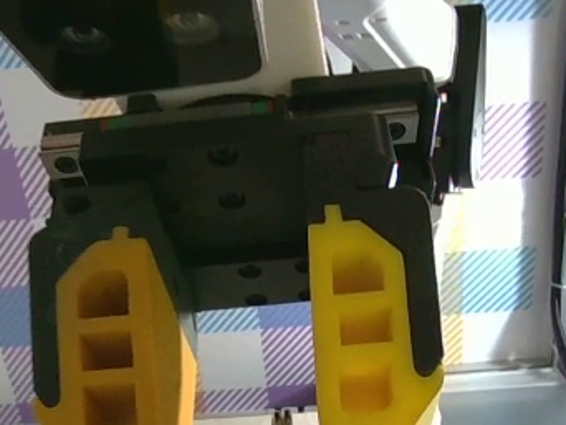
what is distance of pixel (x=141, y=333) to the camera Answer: 13.4 cm
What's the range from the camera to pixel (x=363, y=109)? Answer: 16.5 cm
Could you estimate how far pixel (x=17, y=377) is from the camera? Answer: 87.0 cm
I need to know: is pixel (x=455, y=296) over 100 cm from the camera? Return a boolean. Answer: False
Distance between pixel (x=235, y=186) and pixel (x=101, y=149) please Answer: 3.2 cm
